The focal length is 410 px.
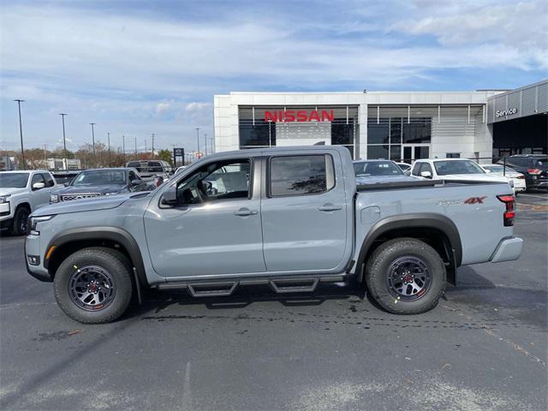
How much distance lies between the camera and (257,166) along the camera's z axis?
4.54 m

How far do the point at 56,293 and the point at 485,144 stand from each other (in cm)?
3145

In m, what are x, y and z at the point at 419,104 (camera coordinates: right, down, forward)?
(10.28, -7.09, 29.05)

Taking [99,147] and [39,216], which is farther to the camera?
[99,147]

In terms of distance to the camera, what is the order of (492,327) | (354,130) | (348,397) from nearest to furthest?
(348,397), (492,327), (354,130)

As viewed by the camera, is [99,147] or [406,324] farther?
[99,147]

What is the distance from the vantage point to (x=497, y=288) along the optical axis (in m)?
5.59

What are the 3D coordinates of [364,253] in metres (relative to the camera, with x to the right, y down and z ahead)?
(0.97, 0.52, 4.45)

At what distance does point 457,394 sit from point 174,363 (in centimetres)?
233

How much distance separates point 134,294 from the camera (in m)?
5.15

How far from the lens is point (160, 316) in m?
4.78

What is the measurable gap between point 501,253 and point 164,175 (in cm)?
2220

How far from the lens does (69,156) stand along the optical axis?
7025 cm

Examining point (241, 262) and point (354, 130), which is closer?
point (241, 262)

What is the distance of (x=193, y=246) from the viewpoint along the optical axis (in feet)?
14.3

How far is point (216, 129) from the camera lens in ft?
93.0

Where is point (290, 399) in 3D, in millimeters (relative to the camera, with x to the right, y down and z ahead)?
(124, 1436, 3053)

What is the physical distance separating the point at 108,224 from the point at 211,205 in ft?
3.64

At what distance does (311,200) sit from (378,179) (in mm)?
5139

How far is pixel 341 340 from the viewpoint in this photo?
4051mm

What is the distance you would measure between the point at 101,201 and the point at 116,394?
7.37ft

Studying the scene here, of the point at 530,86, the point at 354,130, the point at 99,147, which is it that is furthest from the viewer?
the point at 99,147

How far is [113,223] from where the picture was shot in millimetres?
4355
